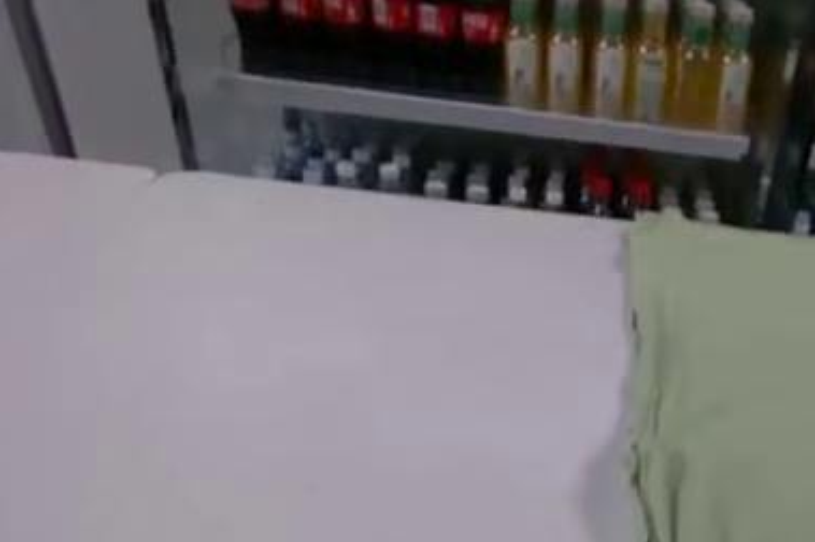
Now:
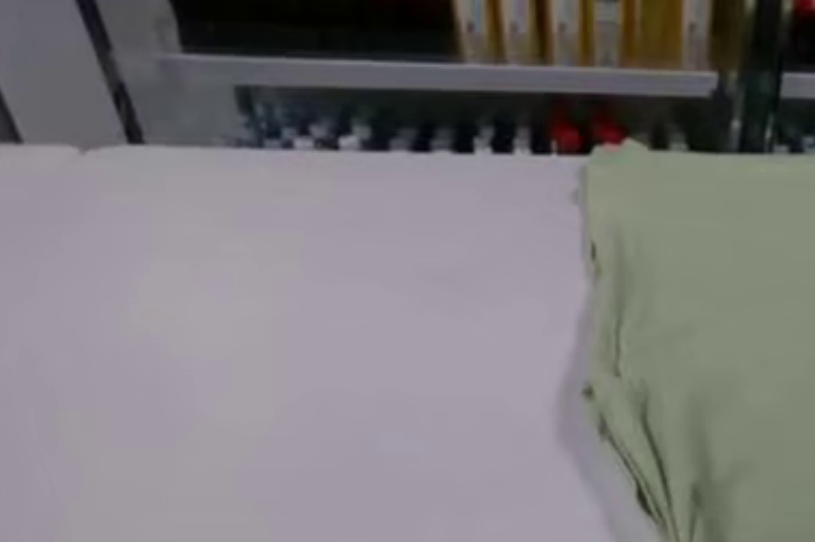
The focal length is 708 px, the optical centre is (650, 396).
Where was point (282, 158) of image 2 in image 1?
[334, 197]
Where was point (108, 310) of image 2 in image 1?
[176, 336]
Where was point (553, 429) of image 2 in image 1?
[588, 494]
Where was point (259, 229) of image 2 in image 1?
[317, 267]
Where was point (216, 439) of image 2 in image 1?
[274, 475]
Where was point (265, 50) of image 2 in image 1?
[320, 77]
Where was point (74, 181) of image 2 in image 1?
[146, 203]
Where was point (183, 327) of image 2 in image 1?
[245, 360]
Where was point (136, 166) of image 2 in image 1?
[204, 193]
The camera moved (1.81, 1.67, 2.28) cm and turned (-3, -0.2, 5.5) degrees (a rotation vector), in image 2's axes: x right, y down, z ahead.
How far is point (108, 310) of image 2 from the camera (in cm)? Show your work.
Match in image 1: (176, 336)
Lens distortion: small
Without the rotation = (176, 336) rotated by (3, 0.2, -5.5) degrees = (172, 345)
Shift in x = 172 - 108 = 64 px
Pixels from centre = 172 - 650 = -478 px
Depth = (focal length * move right - pixels from centre * move ahead) / shift = (708 * 1.81 - (-478) * 2.28) / 64 = (1281.48 - (-1089.84)) / 64 = 2371.32 / 64 = 37.1 cm
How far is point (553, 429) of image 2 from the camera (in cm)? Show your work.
Match in image 1: (588, 494)
Lens distortion: small
Without the rotation = (588, 494) rotated by (3, 0.2, -5.5) degrees = (599, 462)
Shift in x = 599 - 553 = 46 px
Pixels from centre = 599 - 650 = -51 px
Depth = (focal length * move right - pixels from centre * move ahead) / shift = (708 * 1.81 - (-51) * 2.28) / 46 = (1281.48 - (-116.28)) / 46 = 1397.76 / 46 = 30.4 cm
